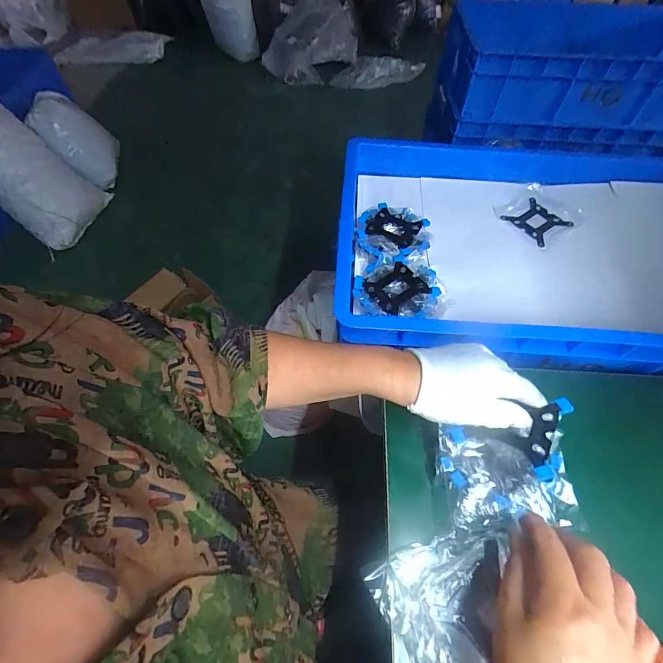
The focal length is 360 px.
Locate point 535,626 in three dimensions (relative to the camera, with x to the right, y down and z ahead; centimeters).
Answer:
(13.5, 19.6, 24.4)

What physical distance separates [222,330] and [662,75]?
42.41 inches

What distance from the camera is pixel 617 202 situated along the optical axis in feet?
2.024

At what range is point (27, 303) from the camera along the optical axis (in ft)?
0.769

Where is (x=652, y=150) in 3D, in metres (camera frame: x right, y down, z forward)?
(0.816, -0.461, 0.910)

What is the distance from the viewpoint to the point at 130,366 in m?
0.267

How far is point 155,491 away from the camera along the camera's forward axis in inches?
9.74

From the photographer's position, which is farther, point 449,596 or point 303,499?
point 303,499

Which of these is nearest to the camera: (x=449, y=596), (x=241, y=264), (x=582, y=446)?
(x=449, y=596)

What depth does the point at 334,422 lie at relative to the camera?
45.26 inches

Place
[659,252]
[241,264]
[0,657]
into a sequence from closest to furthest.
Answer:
[0,657], [659,252], [241,264]

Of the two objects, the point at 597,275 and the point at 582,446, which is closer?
the point at 582,446

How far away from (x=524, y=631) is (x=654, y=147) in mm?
1164

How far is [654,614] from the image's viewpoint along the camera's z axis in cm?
32.5

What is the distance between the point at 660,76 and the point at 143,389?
1.155 m

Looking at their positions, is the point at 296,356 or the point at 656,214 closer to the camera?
the point at 296,356

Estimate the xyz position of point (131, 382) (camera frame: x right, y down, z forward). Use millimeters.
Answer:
(-145, 36, 260)

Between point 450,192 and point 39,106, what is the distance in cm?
184.8

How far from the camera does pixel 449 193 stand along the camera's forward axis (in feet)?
2.185

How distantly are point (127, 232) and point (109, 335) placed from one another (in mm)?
1795

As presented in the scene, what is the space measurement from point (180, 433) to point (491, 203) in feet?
2.045

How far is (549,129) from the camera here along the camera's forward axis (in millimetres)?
897

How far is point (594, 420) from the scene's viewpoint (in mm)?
409
